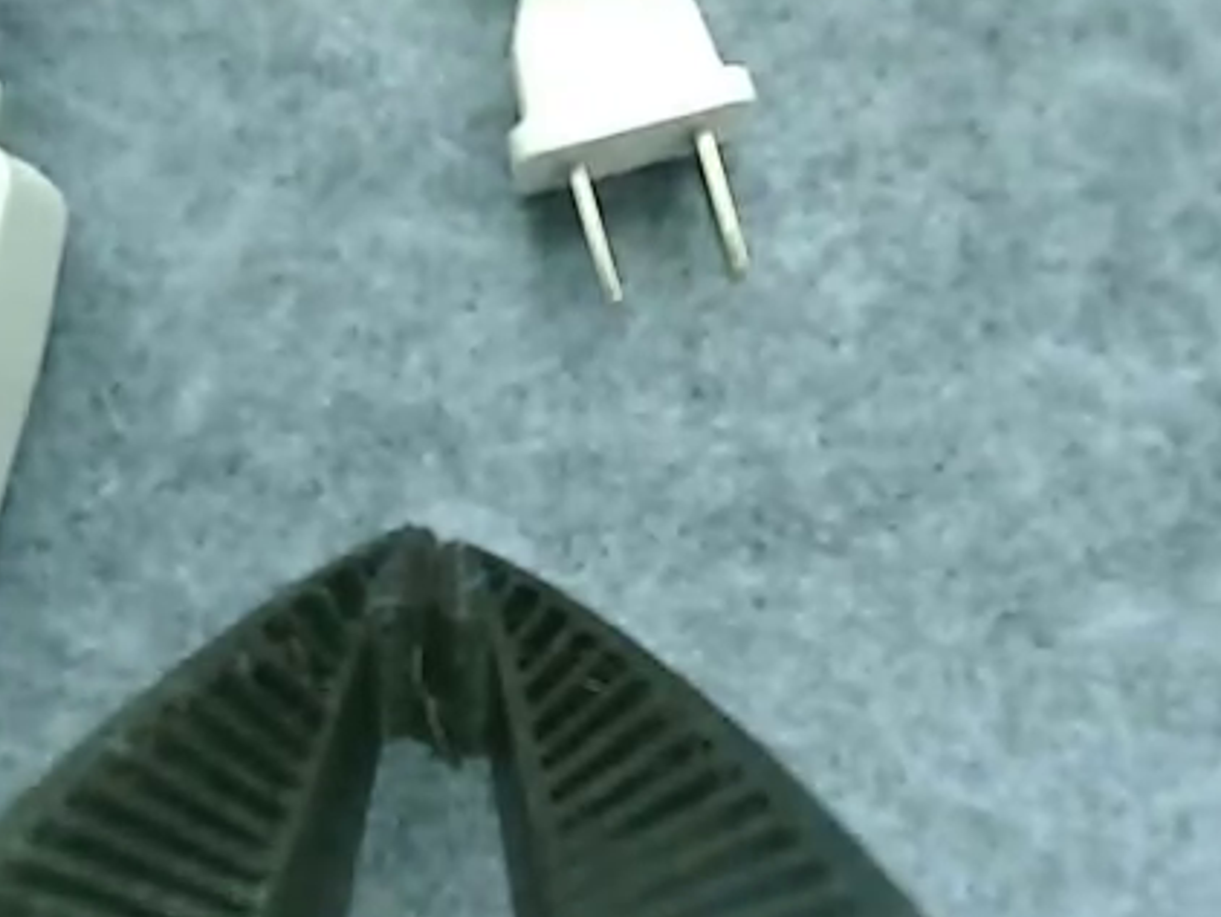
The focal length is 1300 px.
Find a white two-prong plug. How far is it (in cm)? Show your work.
Location: (629, 85)
Endpoints: (514, 48), (710, 33)
Size in the image = sqrt((710 - 514)**2 + (48 - 33)**2) = 197 px
True size ~ 1.9 cm
Distance from the camera = focal length * true size / size in the image = 1300 * 1.9 / 197 = 12.5 cm
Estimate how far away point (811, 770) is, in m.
0.129
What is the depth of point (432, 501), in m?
0.130
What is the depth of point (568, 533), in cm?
13.0
